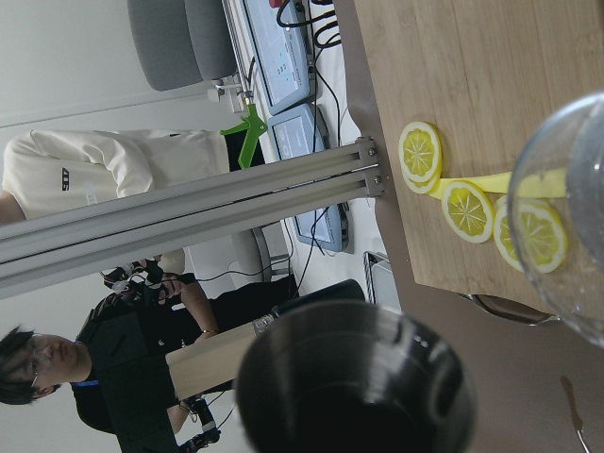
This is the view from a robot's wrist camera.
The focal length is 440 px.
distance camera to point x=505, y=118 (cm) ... 33
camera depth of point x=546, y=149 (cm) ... 13
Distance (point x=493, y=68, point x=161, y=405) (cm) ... 102
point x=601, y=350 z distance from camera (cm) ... 33
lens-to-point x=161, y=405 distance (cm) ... 105
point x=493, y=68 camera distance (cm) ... 33
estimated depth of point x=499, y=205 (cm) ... 35
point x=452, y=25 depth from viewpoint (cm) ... 35
